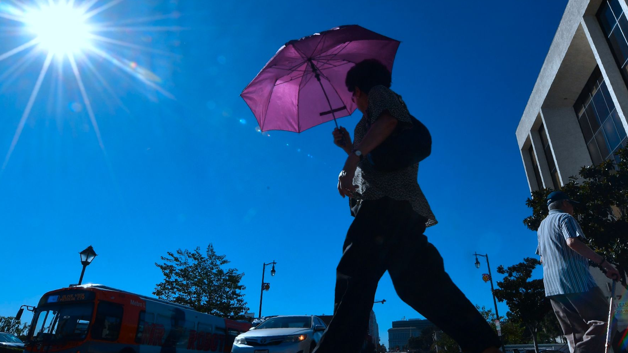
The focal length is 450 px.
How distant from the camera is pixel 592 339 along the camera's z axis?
406 centimetres

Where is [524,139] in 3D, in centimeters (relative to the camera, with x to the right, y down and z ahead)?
(1591, -279, 3309)

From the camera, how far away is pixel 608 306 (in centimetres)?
412

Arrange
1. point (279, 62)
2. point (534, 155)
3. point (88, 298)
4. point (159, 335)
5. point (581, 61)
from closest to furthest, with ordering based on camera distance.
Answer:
point (279, 62)
point (88, 298)
point (159, 335)
point (581, 61)
point (534, 155)

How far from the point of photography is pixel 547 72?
26.1 meters

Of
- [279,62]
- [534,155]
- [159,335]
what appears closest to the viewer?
[279,62]

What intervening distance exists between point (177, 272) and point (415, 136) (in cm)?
3645

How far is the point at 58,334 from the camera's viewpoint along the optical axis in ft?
41.7

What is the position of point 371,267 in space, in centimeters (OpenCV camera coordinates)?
(25, 40, 200)

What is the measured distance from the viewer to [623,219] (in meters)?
13.3

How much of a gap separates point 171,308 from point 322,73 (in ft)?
49.9

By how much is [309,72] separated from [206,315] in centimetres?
1824

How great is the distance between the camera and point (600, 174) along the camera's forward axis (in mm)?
14354

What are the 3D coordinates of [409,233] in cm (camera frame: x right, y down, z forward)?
(46, 27, 215)

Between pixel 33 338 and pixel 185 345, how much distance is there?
239 inches

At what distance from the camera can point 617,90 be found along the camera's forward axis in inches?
762

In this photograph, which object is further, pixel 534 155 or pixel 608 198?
pixel 534 155

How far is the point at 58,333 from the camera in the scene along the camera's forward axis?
41.7 feet

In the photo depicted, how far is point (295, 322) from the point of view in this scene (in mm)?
12035

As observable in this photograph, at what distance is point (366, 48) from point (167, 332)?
604 inches

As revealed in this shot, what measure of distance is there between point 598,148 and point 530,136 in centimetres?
719

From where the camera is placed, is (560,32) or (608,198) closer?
(608,198)

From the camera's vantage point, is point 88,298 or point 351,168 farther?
point 88,298
